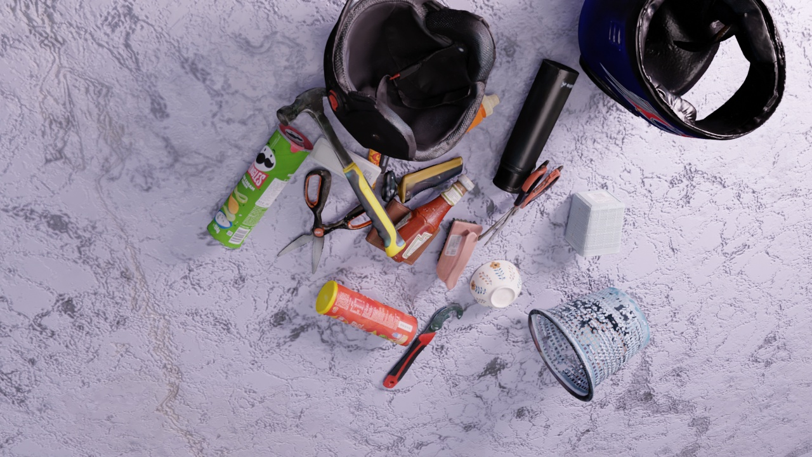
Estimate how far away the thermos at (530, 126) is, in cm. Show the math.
Edges: (561, 64), (505, 191)
Real size parallel to the image plane ≈ 25.7 cm
Size in pixels = √((561 - 505)² + (191 - 64)²) = 139 px
Focal length ≈ 580 px
Distance from the camera = focal length × real size / size in pixels = 580 × 25.7 / 139 = 107.2 cm
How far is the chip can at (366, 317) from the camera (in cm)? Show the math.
Edges: (318, 294), (416, 332)
Real size parallel to the image plane ≈ 21.9 cm
Size in pixels = √((416 - 318)² + (332 - 294)²) = 105 px
Distance from the camera = focal length × real size / size in pixels = 580 × 21.9 / 105 = 121.0 cm
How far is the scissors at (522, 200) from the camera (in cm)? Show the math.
Edges: (484, 244), (563, 165)
Real size parallel to the image plane ≈ 21.5 cm
Size in pixels = √((563 - 484)² + (244 - 165)²) = 112 px
Distance from the camera = focal length × real size / size in pixels = 580 × 21.5 / 112 = 111.3 cm
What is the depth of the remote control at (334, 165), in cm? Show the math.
Edges: (313, 147), (376, 180)
Real size parallel to the image plane ≈ 12.6 cm
Size in pixels = √((376 - 313)² + (180 - 147)²) = 71 px
Distance from the camera = focal length × real size / size in pixels = 580 × 12.6 / 71 = 102.9 cm
